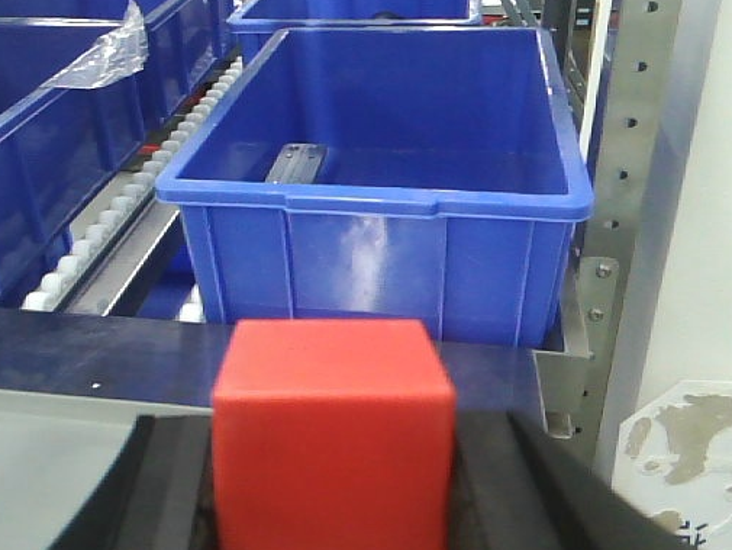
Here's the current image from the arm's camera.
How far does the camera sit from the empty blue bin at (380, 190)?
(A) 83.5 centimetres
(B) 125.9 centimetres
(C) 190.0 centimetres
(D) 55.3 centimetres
(D) 55.3 centimetres
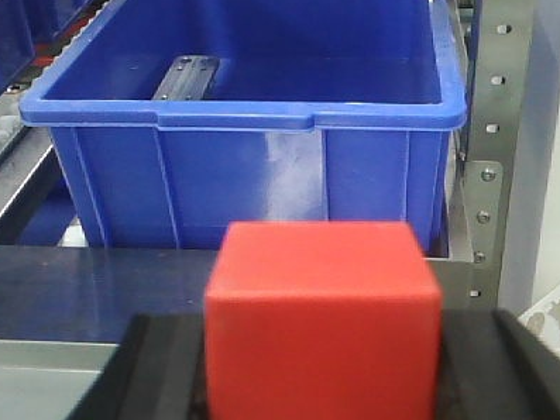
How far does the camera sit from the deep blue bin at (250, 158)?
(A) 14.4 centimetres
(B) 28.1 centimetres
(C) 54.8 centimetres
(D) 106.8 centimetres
(C) 54.8 centimetres
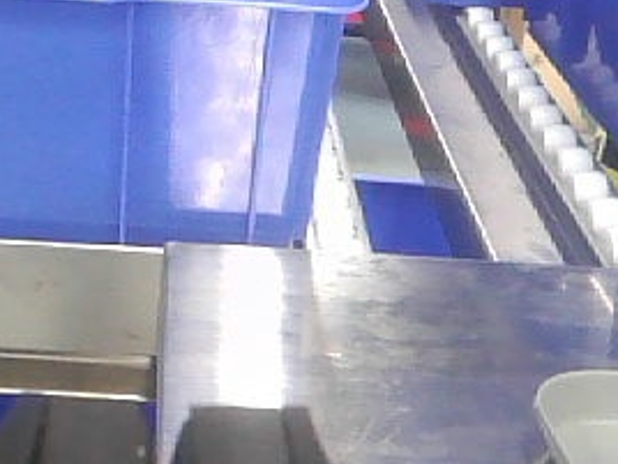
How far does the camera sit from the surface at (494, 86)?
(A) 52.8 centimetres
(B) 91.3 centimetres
(B) 91.3 centimetres
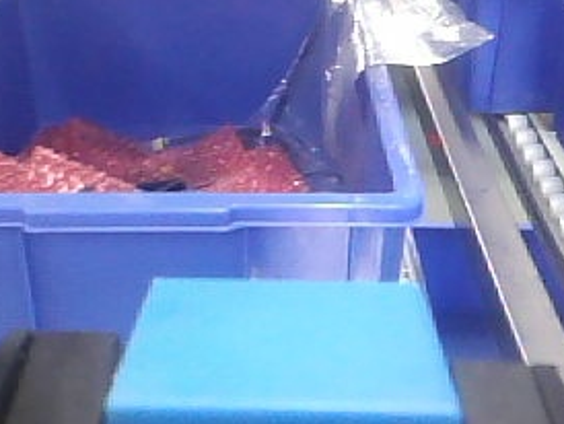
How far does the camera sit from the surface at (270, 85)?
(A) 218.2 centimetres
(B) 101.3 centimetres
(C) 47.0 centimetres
(B) 101.3 centimetres
